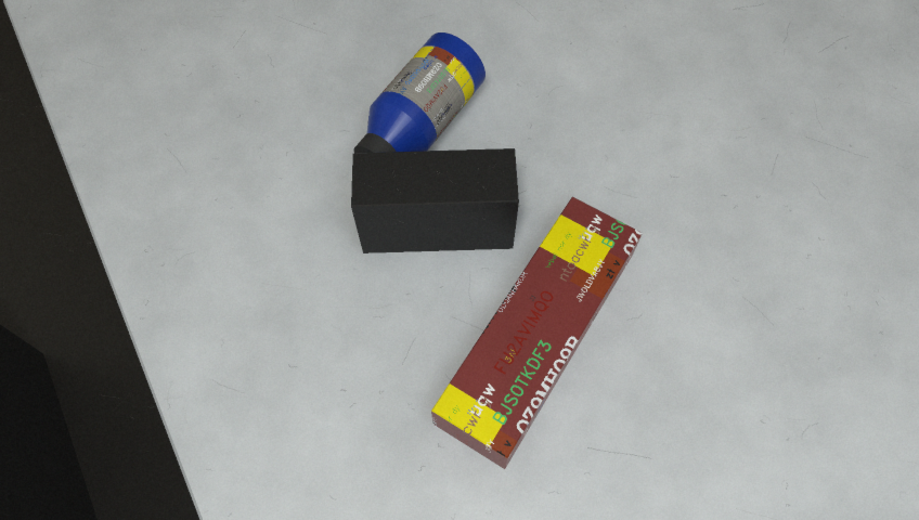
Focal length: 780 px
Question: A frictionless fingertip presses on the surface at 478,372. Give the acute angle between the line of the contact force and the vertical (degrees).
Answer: 0 degrees

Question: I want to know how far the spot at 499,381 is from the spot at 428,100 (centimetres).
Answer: 20.4cm

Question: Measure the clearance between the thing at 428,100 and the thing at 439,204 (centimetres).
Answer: 1.1cm

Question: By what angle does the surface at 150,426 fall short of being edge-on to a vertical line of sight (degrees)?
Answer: 90 degrees

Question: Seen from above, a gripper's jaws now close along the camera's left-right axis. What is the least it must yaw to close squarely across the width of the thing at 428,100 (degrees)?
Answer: 34 degrees

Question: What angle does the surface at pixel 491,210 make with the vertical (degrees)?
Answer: 0 degrees

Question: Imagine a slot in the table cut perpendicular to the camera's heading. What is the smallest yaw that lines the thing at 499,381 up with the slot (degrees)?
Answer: 58 degrees

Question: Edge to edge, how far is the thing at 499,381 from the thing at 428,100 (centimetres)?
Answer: 10.7cm

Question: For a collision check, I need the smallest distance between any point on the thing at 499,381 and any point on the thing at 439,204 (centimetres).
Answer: 2.0cm

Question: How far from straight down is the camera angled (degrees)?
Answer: 26 degrees

